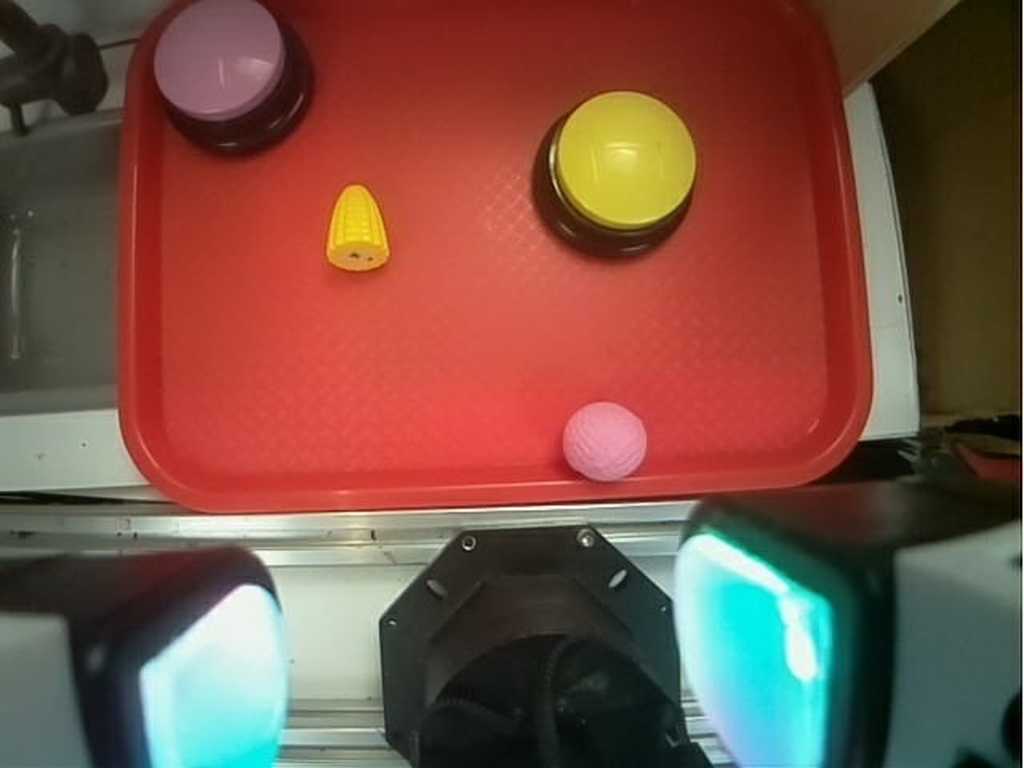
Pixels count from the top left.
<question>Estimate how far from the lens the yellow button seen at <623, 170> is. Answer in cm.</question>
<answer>25.2 centimetres</answer>
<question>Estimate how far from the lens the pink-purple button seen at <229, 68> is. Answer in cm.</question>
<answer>25.7 centimetres</answer>
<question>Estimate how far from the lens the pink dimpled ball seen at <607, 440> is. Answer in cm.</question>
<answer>25.4 centimetres</answer>
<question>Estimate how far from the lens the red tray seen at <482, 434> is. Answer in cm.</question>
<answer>28.0 centimetres</answer>
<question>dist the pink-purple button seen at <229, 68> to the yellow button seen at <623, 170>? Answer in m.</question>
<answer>0.207 metres</answer>
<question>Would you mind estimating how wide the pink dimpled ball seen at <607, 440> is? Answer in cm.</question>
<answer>4.1 centimetres</answer>
